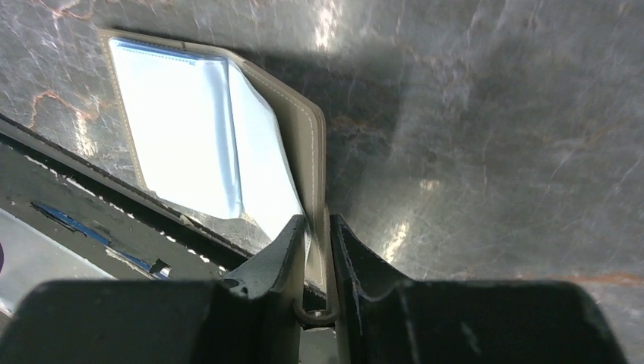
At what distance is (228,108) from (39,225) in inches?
12.96

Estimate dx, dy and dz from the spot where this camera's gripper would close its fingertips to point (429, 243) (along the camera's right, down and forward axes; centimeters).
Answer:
(5.6, 1.3, 1.6)

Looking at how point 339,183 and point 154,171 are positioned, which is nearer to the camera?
point 339,183

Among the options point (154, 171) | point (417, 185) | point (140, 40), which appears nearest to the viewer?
point (417, 185)

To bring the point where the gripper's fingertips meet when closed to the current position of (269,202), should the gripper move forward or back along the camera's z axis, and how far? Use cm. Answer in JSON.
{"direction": "forward", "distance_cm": 3.1}

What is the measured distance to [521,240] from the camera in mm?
145

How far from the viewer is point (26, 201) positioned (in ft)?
1.09

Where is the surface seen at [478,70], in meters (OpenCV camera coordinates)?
(0.057, -0.041, 0.118)

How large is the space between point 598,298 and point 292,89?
0.538ft

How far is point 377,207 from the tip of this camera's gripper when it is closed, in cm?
3.5

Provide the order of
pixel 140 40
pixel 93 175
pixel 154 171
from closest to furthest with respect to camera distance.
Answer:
1. pixel 140 40
2. pixel 154 171
3. pixel 93 175

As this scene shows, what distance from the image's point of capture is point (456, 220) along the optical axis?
0.15 metres

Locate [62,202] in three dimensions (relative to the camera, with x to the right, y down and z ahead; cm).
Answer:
(-24.5, 1.8, 30.8)

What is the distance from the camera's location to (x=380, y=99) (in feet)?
0.45

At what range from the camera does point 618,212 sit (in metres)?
0.12

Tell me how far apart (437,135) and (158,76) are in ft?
0.47

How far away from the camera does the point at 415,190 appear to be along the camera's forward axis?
15.4 centimetres

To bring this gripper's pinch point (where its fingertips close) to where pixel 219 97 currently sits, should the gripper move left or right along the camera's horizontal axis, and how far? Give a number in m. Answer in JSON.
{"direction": "left", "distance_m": 0.049}

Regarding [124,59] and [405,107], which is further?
[124,59]

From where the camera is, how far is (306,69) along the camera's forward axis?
14.4cm

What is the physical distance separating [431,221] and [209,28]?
140 mm

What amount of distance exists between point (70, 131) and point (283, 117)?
0.659 ft

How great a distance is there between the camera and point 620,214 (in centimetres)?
12.4

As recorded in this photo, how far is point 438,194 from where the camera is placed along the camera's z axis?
0.491ft

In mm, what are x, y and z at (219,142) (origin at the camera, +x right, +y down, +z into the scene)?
(-55, -22, 178)

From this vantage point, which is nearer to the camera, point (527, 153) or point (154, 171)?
point (527, 153)

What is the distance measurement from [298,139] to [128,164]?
0.16 meters
